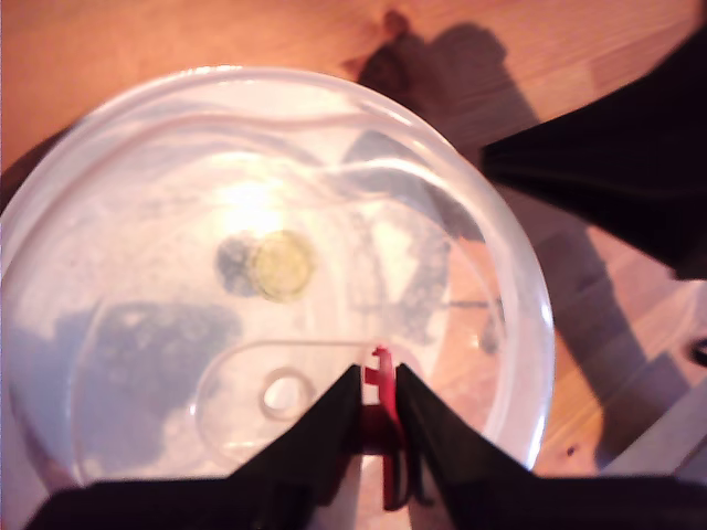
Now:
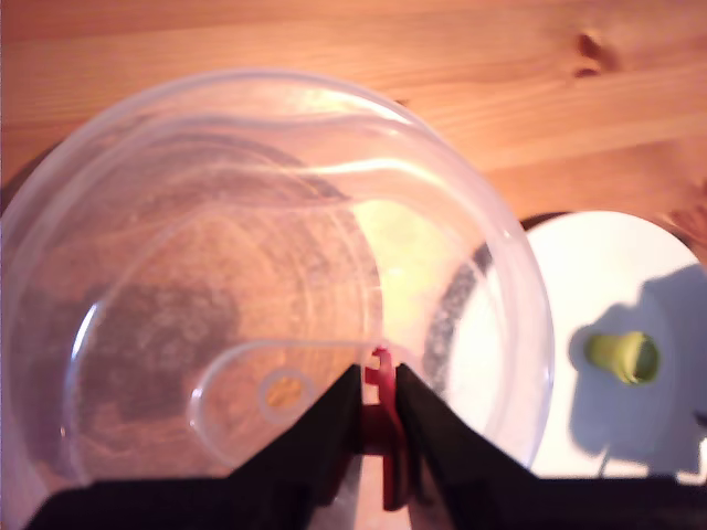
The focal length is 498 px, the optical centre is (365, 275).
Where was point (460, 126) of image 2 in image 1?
out of view
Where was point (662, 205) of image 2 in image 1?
[327, 55]
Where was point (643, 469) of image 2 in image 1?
hidden
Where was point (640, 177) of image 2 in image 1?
[285, 18]
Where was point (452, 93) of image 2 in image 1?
out of view
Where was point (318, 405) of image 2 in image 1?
on the gripper
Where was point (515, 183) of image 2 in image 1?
[76, 47]
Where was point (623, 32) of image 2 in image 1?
out of view
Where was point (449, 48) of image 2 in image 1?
out of view
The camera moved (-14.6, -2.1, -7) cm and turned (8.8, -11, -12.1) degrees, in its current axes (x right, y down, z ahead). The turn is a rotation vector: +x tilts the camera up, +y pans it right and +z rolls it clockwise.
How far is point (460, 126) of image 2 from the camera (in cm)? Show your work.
Same point in image 1: out of view, so can't triangulate
Depth by eye ≈ 29.1 cm
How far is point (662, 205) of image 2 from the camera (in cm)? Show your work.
Same point in image 1: (327, 55)
Lens distortion: small
Corrected for the turn = (327, 55) rotated by (-8.8, 11, 12.1) degrees = (459, 146)
Parallax in x = 459 - 662 = -203 px
Pixels from centre = 459 - 365 = 94 px
Depth = (focal length · move right - pixels from centre · move ahead) / parallax = (498 · (-14.6) - 94 · (-7)) / (-203) = (-7270.8 - (-658)) / (-203) = -6612.8 / (-203) = 32.6 cm
